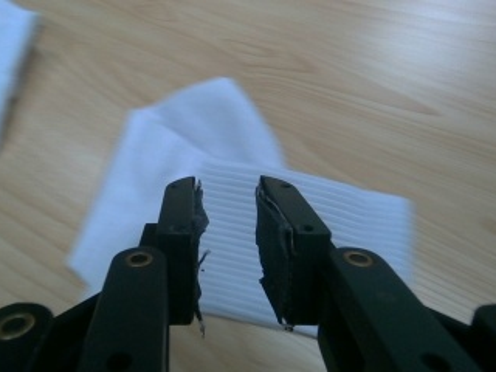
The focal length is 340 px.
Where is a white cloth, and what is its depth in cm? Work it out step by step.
Pixel: (200, 135)
Edges: (231, 317), (266, 124)
Size in pixels = sqrt((266 - 231)^2 + (317 - 124)^2) = 196 px
Actual size: about 10.5 cm
Distance = focal length * actual size / size in pixels = 340 * 10.5 / 196 = 18.2 cm
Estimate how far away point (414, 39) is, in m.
0.211
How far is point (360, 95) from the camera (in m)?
0.196
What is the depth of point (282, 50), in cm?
21.3
